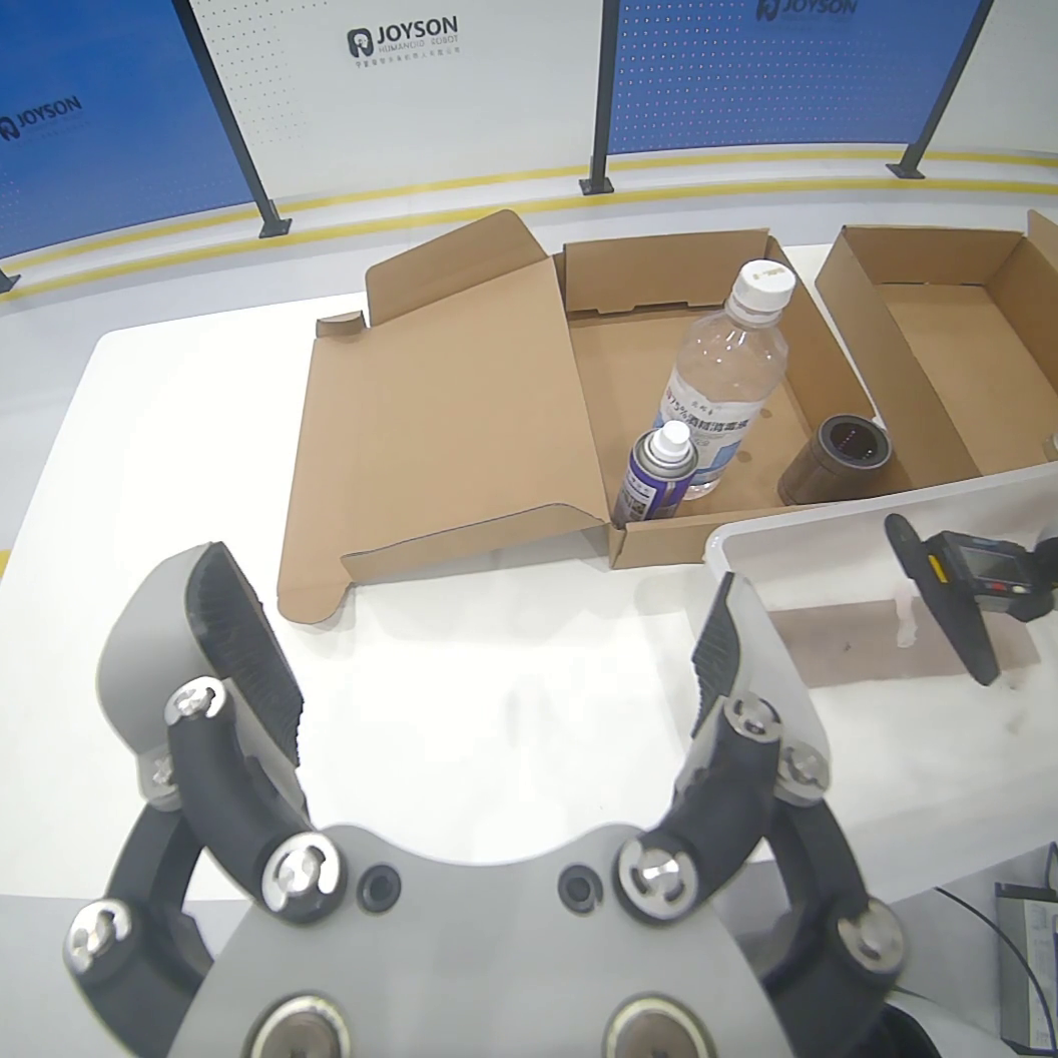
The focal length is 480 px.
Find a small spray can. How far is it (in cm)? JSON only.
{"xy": [664, 457], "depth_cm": 30.3}
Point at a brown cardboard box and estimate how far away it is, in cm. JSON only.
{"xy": [985, 343], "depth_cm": 45.5}
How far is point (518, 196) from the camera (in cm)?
209.4
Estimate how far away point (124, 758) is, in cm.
35.0
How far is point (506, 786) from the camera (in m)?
0.321
